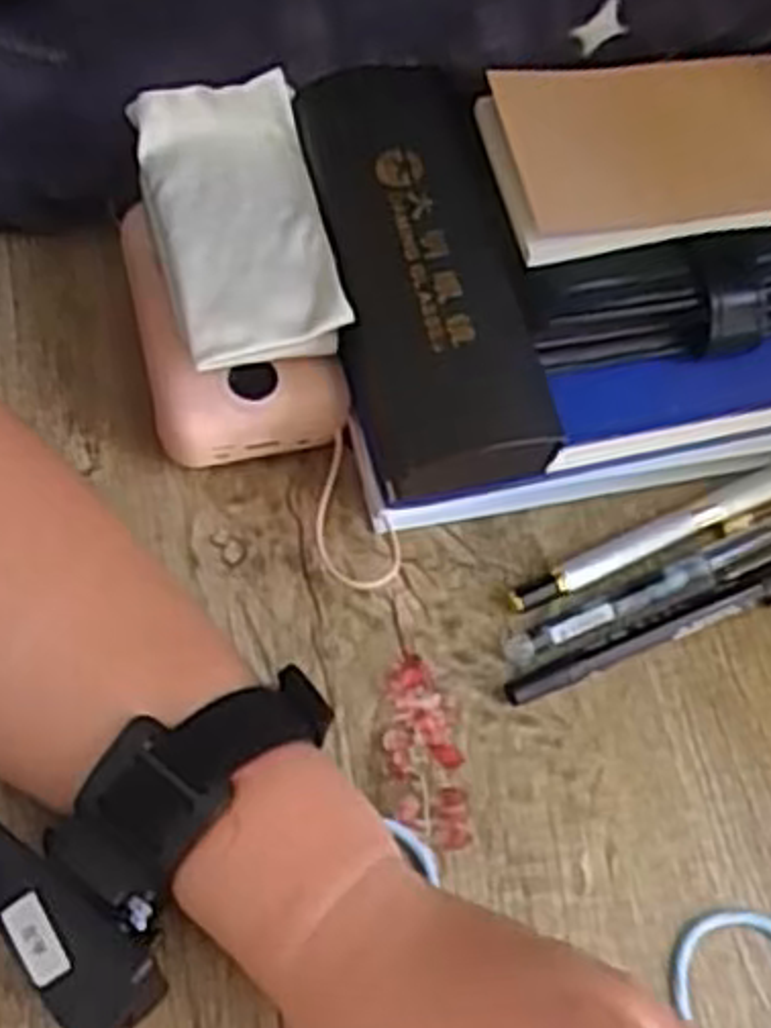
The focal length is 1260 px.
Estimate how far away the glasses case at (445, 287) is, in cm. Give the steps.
Endpoints: (372, 68), (476, 495)
Physical span ≈ 15.5 cm
Span in the image = sqrt((476 - 372)^2 + (495 - 68)^2) = 439 px
Distance from the camera = focal length * physical span / span in the image = 1260 * 15.5 / 439 = 44.5 cm
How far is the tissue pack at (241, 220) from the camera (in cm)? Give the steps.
Endpoints: (200, 86), (276, 363)
Physical span ≈ 10.1 cm
Span in the image = sqrt((276 - 200)^2 + (363 - 86)^2) = 287 px
Distance from the camera = focal length * physical span / span in the image = 1260 * 10.1 / 287 = 44.3 cm
